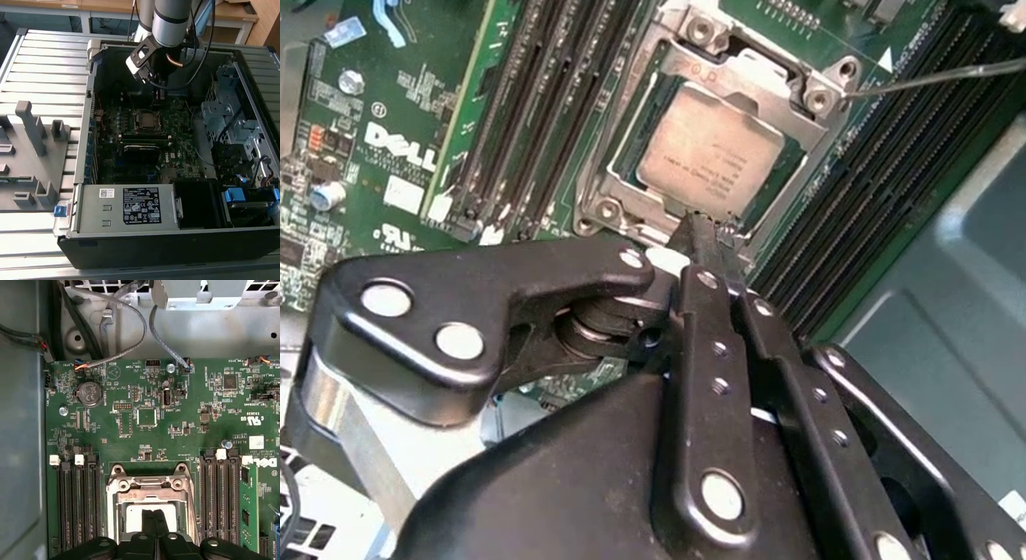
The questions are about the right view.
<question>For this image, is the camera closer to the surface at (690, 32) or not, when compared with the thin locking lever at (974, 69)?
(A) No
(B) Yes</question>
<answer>A</answer>
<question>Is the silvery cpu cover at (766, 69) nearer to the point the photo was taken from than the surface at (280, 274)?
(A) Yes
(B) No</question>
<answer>A</answer>
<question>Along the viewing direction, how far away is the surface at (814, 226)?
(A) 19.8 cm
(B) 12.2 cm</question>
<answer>A</answer>
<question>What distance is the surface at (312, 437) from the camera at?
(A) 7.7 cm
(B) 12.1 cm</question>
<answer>A</answer>
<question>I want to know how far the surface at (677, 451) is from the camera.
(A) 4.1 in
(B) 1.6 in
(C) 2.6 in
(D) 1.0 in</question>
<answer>C</answer>
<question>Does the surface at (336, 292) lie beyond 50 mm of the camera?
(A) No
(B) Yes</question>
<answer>B</answer>
